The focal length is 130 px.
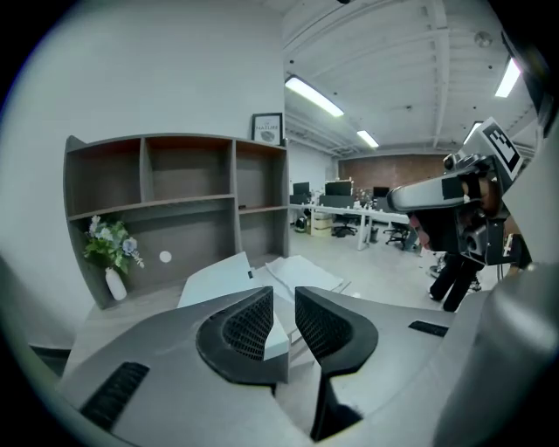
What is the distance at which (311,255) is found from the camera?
221.5 centimetres

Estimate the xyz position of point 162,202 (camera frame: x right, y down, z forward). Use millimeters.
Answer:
(-370, -62, 317)

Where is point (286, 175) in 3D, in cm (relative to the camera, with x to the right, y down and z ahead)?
(1.5, -23.1, 60.7)

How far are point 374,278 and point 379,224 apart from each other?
124.45 inches

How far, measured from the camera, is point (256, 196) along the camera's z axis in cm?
65.6

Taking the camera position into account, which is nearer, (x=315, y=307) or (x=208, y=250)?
(x=315, y=307)

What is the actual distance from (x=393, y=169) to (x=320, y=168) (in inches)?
101.23

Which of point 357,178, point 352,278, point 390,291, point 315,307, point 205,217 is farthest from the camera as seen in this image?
point 357,178

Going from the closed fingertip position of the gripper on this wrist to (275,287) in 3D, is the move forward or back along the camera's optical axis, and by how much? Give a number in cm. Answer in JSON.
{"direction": "forward", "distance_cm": 34.8}

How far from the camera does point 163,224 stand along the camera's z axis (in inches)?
16.43

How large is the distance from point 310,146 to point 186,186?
4.346 metres

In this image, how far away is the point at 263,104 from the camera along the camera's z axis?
57.6 cm

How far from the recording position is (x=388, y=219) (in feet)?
5.755

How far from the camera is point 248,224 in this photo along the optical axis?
65.3 cm

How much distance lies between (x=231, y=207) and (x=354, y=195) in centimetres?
250.9

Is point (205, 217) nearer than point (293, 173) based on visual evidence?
Yes

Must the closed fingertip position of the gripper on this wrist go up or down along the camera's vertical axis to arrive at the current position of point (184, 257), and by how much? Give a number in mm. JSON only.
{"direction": "down", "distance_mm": 94}

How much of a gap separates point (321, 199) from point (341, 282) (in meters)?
2.549

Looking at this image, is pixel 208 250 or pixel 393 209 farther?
pixel 208 250

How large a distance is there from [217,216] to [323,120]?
3453mm

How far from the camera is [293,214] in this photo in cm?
383.0

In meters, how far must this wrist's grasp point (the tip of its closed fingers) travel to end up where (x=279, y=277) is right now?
0.439

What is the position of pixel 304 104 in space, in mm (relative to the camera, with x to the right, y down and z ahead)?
(431, -2389, 2090)

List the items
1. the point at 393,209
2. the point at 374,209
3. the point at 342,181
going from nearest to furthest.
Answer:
the point at 393,209 → the point at 374,209 → the point at 342,181

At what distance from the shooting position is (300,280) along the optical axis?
0.495 m

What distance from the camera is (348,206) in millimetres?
2341

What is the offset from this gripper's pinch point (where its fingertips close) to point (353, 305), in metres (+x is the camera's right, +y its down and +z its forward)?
(0.032, -0.006, -0.047)
